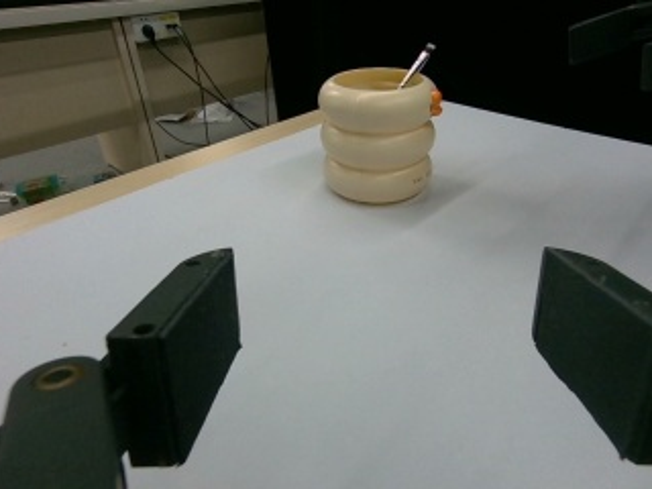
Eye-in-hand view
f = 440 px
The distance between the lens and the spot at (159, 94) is 160 cm.
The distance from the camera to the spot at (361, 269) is 31 cm.
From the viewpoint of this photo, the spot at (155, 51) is 152 cm away.
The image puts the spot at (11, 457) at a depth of 5 cm.
